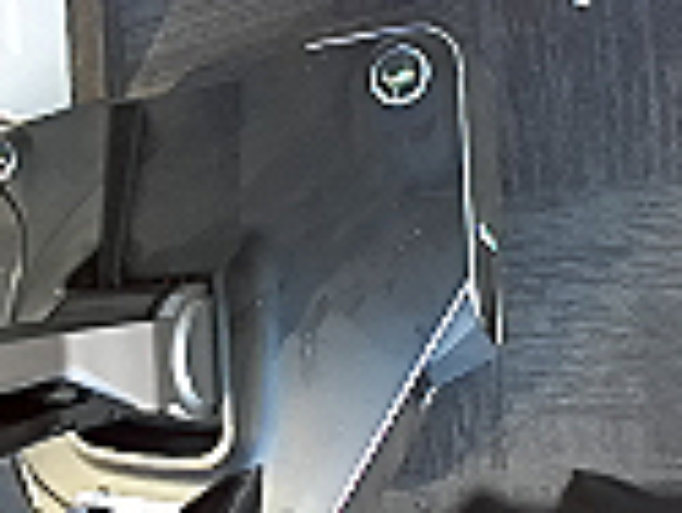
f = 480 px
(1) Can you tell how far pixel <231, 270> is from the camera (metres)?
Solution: ~0.476 m
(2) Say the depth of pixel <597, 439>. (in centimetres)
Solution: ~62.0 cm
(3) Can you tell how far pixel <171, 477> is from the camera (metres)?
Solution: ~0.476 m
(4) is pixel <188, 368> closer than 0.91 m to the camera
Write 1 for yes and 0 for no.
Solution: 1
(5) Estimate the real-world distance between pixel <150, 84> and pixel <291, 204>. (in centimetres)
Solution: ~57.2 cm
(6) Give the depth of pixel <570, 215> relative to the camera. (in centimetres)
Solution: ~63.7 cm
